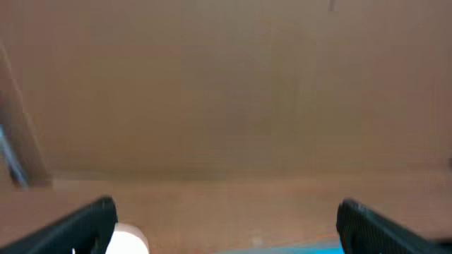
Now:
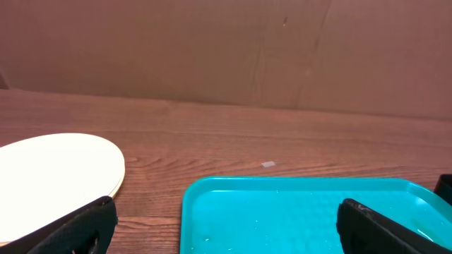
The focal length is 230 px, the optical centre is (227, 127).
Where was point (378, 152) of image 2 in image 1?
hidden
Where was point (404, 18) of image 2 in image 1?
[358, 94]
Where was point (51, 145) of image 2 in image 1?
hidden
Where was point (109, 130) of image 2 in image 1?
[131, 212]
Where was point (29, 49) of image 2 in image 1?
[66, 145]
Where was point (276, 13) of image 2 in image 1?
[254, 104]
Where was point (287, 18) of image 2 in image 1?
[263, 106]
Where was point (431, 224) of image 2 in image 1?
out of view
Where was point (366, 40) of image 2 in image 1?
[330, 112]
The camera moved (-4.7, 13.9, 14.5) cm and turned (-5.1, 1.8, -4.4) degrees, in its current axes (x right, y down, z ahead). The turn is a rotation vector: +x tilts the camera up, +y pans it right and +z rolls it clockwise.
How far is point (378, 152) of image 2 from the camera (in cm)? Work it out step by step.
Same point in image 1: hidden, so can't triangulate
Depth: about 51.0 cm
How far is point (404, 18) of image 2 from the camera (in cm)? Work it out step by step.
Same point in image 1: (358, 94)
Lens distortion: small
Corrected for the turn = (358, 94) rotated by (5.1, -1.8, 4.4) degrees = (353, 84)
Disparity in y = 84 - 18 = 66 px
Pixels from centre = 84 - 127 = -43 px
Depth = (focal length * move down - pixels from centre * move ahead) / disparity = (230 * 13.9 - (-43) * 14.5) / 66 = (3197 - (-623.5)) / 66 = 3820.5 / 66 = 57.9 cm
